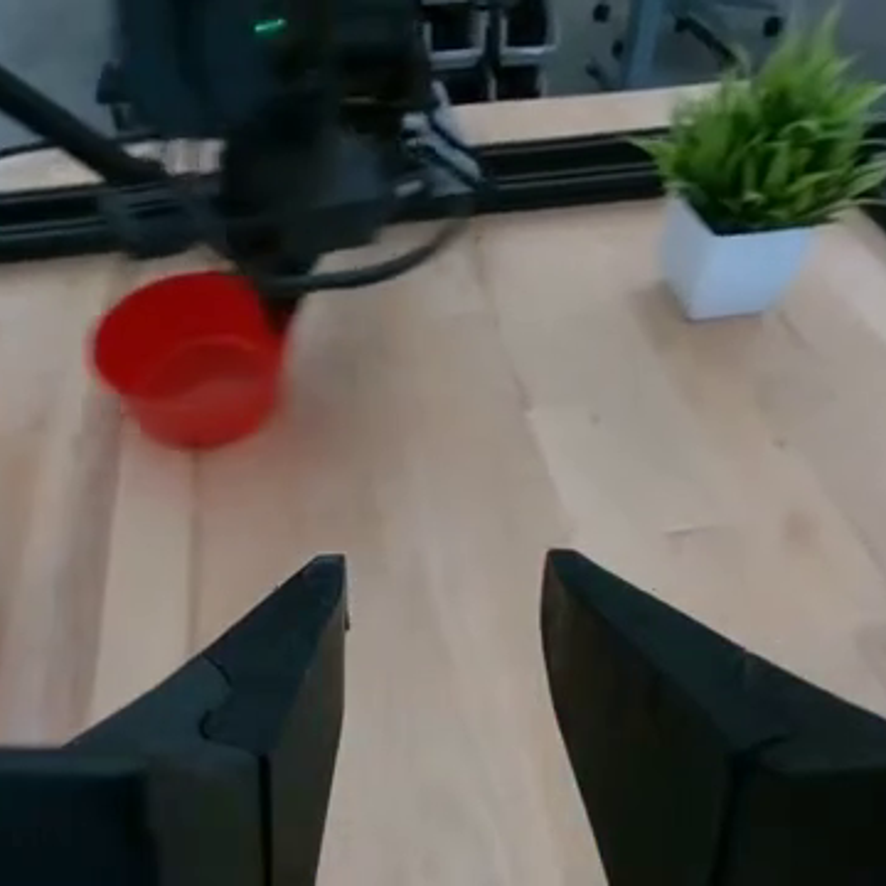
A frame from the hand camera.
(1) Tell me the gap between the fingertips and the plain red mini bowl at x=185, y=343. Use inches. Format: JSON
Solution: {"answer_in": 16.1}
